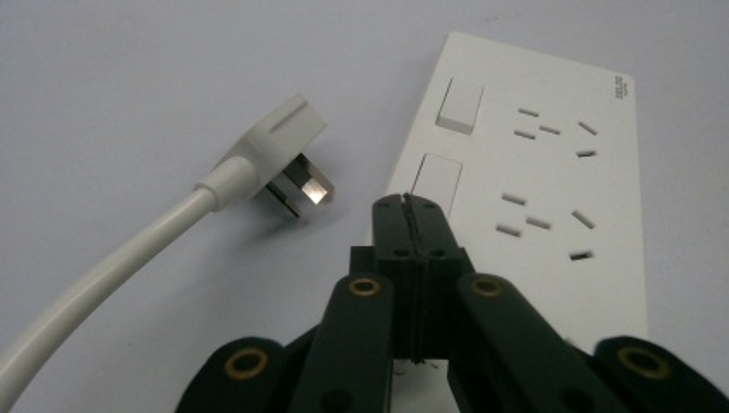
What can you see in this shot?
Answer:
A plug on a cord, a power strip with switches and sockets, and the black gripper jaws, all over a plain pale surface.
How far does pixel <688, 110> lie from the point of view of this shot? Roughly is fine.
Answer:
19 cm
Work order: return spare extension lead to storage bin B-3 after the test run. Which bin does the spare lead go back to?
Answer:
Bin B-3.
What distance separates pixel <470, 195> from the camera? Roughly is fine.
Answer:
13 cm
Camera distance of the power strip near <532, 172>? Roughly is fine.
Answer:
13 cm
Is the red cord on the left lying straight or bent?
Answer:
The cord is white, not red; it curves slightly.
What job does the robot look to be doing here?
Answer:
Probably plugging something into an outlet.
Tell me the distance between the camera and pixel <360, 148>. Roughly is fine.
Answer:
17 cm
